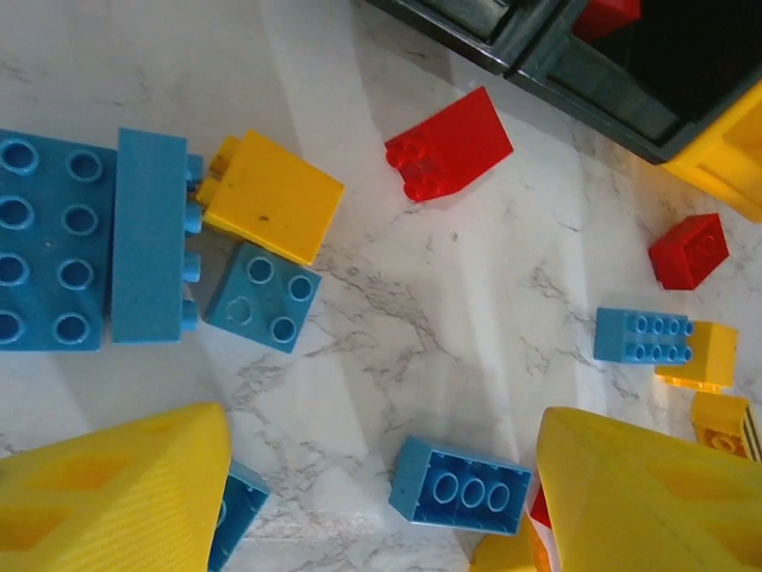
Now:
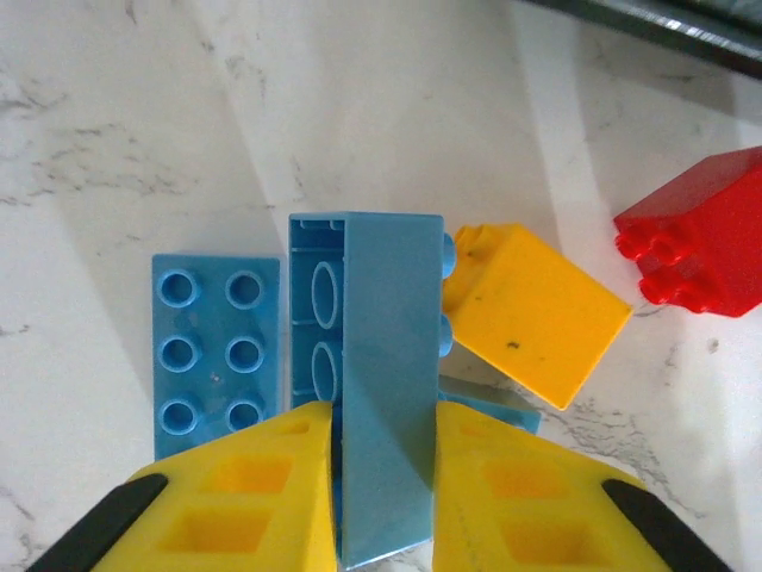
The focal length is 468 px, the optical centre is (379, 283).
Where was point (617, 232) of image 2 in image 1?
[386, 149]
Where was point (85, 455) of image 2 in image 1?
out of view
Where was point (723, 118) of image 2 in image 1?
[447, 85]
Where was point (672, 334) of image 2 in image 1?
[429, 227]
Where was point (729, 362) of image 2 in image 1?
[465, 248]
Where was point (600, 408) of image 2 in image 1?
[386, 280]
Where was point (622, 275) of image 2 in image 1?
[392, 183]
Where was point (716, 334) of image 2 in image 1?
[456, 227]
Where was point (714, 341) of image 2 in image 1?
[455, 233]
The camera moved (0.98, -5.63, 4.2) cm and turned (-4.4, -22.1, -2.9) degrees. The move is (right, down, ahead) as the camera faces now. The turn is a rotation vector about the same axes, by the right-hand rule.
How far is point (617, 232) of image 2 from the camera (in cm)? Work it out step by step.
In image 1: (386, 149)
Lens distortion: small
With the camera's turn undone = (386, 149) rotated by (4.4, 22.1, 2.9) degrees = (589, 100)
Parallax in y = 100 − 232 = -132 px
Pixels from centre = 100 − 283 = -183 px
Depth = (focal length × move down − pixels from centre × move ahead) ÷ parallax = (468 × (-5.63) − (-183) × 4.2) ÷ (-132) = (-2634.84 − (-768.6)) ÷ (-132) = -1866.24 ÷ (-132) = 14.1 cm
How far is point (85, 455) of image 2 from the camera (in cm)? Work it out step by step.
In image 1: out of view, so can't triangulate
Depth ≈ 13.7 cm
